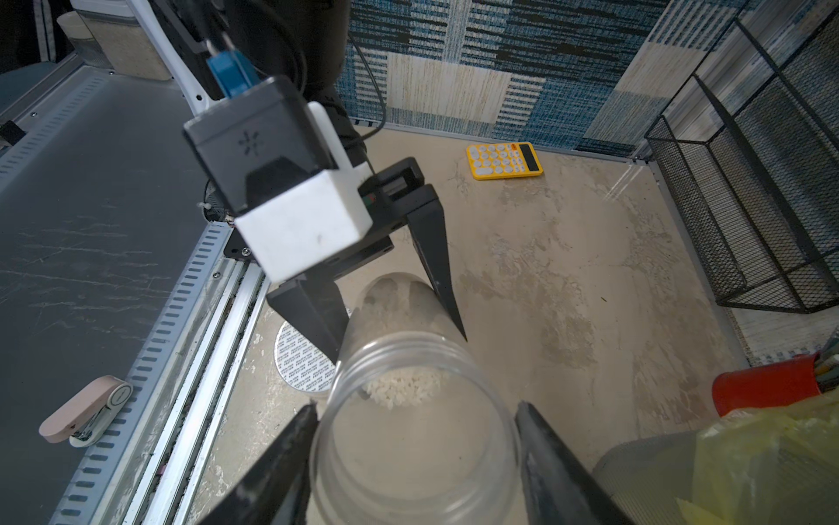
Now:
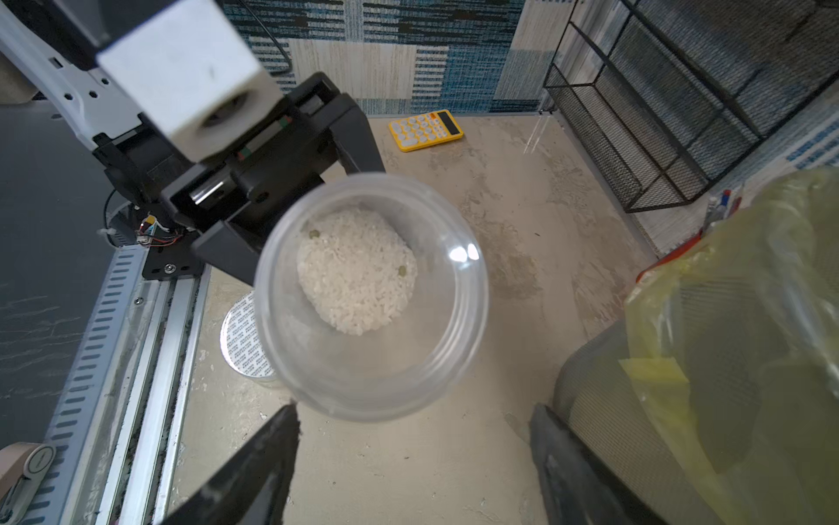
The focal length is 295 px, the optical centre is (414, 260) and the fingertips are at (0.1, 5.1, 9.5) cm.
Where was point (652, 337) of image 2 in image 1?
[728, 492]
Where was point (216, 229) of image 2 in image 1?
[289, 287]
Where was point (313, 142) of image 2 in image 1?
[390, 223]
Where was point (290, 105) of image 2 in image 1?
[377, 184]
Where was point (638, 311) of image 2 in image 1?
[715, 453]
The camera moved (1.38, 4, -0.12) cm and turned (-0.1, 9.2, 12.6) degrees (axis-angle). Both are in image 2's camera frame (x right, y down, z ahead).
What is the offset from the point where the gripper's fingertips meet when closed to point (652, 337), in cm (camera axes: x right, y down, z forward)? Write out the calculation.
Match in image 1: (728, 492)
Lens distortion: small, but non-square pixels can throw off triangulation
Depth by eye ≈ 21.8 cm
Right of the camera ≈ 17.6 cm
Down from the camera ≈ 5.3 cm
From the fingertips = (right, down, depth) - fingertips = (17.6, 5.3, 21.8) - (0.1, 5.1, 9.5) = (17.5, 0.2, 12.3) cm
Is that point where the fingertips would close? no
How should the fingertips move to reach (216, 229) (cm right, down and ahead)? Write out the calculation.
Match in image 1: (289, 287)
Lens distortion: small
Without the rotation = (289, 287) rotated by (0.1, -9.2, -12.6) degrees = (239, 323)
Parallax in y = 323 - 229 = 94 px
Pixels from centre = 323 - 260 = 63 px
Depth = (focal length * move down - pixels from centre * move ahead) / parallax = (295 * 4 - 63 * (-0.12)) / 94 = (1180 - (-7.56)) / 94 = 1187.56 / 94 = 12.6 cm
Right of the camera = (x - centre x) * depth / focal length = (216 - 414) * 12.6 / 295 = -8.5 cm
Down from the camera = (y - centre y) * depth / focal length = (229 - 260) * 12.6 / 295 = -1.3 cm
From the fingertips = (right, down, depth) - fingertips = (-8.5, -1.3, 12.6) - (0.1, 5.1, 9.5) = (-8.6, -6.4, 3.1) cm
Is that point where the fingertips would close? no
